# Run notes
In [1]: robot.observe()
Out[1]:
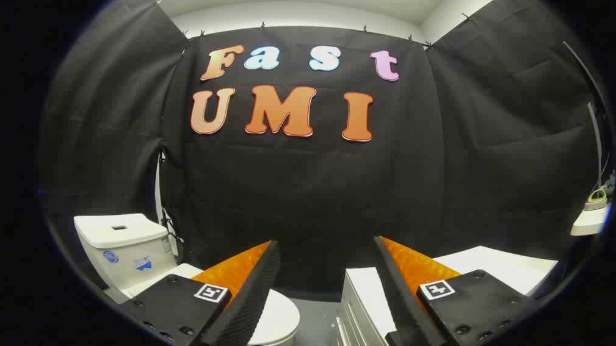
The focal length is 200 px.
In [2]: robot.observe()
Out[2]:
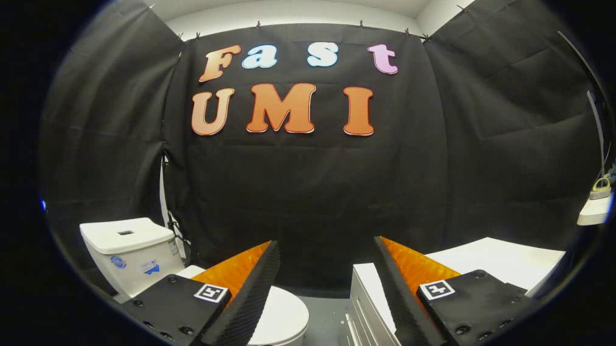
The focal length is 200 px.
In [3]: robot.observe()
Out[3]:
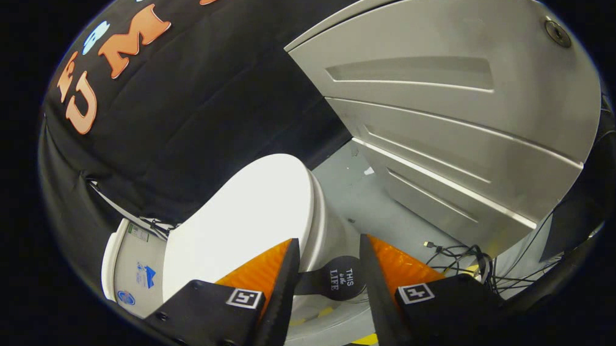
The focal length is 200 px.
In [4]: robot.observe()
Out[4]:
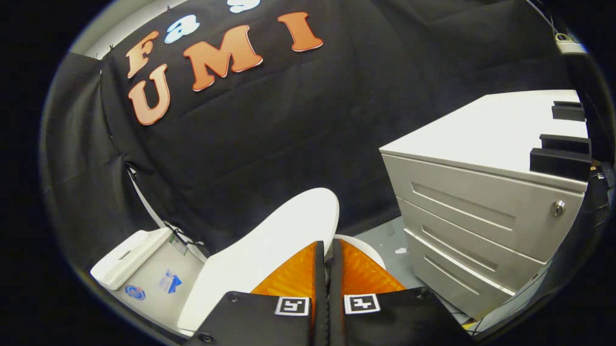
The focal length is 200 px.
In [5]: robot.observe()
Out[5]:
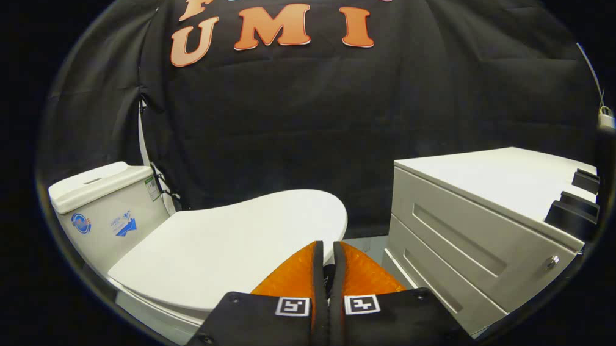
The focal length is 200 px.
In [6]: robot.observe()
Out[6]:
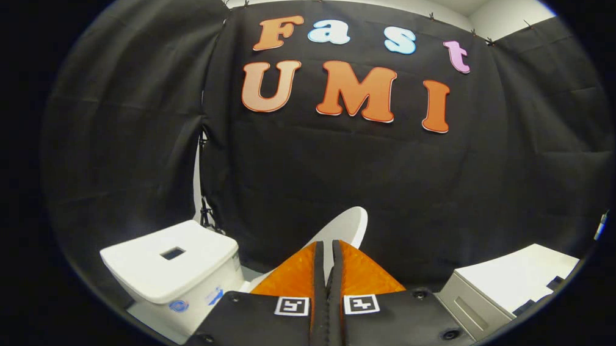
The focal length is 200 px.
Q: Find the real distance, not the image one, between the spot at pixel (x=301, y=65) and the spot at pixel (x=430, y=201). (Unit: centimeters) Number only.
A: 106.3
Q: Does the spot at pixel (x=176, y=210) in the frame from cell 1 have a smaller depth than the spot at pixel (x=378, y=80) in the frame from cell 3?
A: no
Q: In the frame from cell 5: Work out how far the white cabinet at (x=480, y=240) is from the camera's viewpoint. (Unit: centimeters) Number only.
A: 15.3
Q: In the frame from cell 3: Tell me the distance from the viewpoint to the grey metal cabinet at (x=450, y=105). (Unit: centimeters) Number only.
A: 12.4
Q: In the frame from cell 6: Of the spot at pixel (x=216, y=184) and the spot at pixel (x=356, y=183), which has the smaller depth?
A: spot at pixel (x=356, y=183)
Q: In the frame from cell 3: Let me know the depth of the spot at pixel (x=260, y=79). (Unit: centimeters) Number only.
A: 81.9
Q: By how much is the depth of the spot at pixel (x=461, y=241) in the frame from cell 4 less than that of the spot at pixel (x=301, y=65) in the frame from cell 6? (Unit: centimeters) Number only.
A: 64.4
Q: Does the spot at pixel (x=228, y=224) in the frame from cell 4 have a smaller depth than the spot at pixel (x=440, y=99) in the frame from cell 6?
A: no
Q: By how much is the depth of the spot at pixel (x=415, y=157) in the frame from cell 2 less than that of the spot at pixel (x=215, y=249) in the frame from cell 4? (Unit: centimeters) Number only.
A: 28.6
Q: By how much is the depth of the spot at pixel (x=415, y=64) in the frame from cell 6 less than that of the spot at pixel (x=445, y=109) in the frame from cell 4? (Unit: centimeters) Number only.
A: 12.6
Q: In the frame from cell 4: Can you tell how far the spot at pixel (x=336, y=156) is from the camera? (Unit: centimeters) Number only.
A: 103.1
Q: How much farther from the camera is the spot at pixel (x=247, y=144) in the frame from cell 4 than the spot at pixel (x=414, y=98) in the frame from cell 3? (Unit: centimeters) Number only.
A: 80.6
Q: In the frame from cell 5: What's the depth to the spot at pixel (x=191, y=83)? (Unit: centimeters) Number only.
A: 85.3
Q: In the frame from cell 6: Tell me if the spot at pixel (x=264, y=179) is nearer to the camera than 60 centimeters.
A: no
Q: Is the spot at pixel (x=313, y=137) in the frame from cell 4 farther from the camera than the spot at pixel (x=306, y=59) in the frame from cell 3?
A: yes
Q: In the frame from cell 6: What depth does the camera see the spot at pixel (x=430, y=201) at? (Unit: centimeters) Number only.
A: 85.9
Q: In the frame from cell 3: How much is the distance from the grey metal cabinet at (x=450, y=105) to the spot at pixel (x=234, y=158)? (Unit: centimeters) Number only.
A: 107.5
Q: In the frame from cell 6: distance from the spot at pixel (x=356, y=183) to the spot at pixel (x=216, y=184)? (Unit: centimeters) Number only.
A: 90.4
